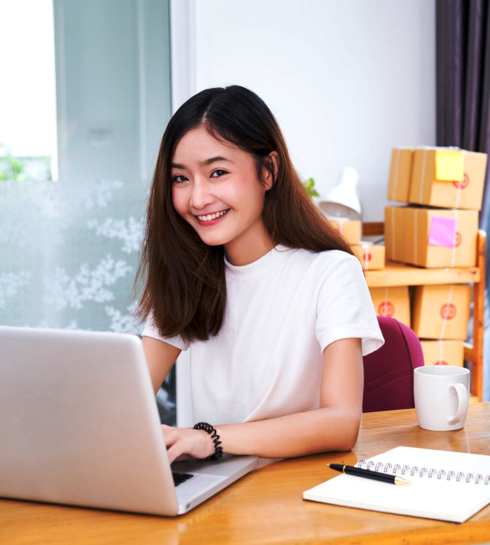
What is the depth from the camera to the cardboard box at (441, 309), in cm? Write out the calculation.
Opposite edges: (411, 312), (469, 312)
Actual size across the view ≈ 21.9 cm
Size in the image = 469 − 411 = 58 px
Focal length ≈ 780 px
Distance = focal length × actual size / size in the image = 780 × 21.9 / 58 = 294.5 cm
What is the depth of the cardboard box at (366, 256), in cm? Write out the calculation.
Opposite edges: (351, 248), (385, 248)
Actual size across the view ≈ 12.1 cm
Size in the image = 385 − 351 = 34 px
Distance = focal length × actual size / size in the image = 780 × 12.1 / 34 = 277.6 cm
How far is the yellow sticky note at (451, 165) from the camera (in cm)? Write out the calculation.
Opposite edges: (449, 149), (449, 182)
Actual size across the view ≈ 11.5 cm
Size in the image = 182 − 149 = 33 px
Distance = focal length × actual size / size in the image = 780 × 11.5 / 33 = 271.8 cm
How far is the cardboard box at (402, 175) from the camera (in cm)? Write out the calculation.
Opposite edges: (403, 148), (396, 202)
Actual size across the view ≈ 21.2 cm
Size in the image = √((403 − 396)² + (202 − 148)²) = 54 px
Distance = focal length × actual size / size in the image = 780 × 21.2 / 54 = 306.2 cm
